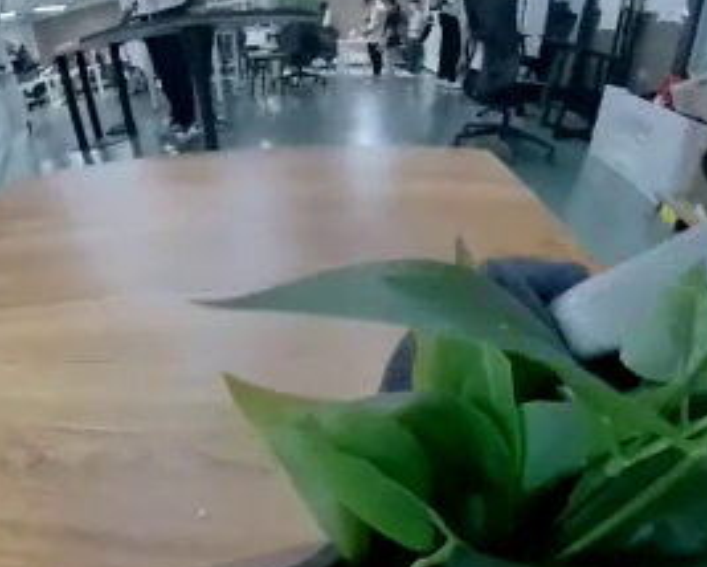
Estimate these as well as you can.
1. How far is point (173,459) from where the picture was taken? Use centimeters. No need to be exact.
about 21cm
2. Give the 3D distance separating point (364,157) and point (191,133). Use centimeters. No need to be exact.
about 298cm
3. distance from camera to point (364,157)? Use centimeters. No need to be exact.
about 68cm
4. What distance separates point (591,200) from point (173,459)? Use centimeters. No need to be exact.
about 251cm
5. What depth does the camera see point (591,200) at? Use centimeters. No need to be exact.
about 213cm
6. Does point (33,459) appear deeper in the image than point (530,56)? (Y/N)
N
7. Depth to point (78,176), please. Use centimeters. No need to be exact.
about 68cm
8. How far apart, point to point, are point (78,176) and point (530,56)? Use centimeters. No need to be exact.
about 538cm
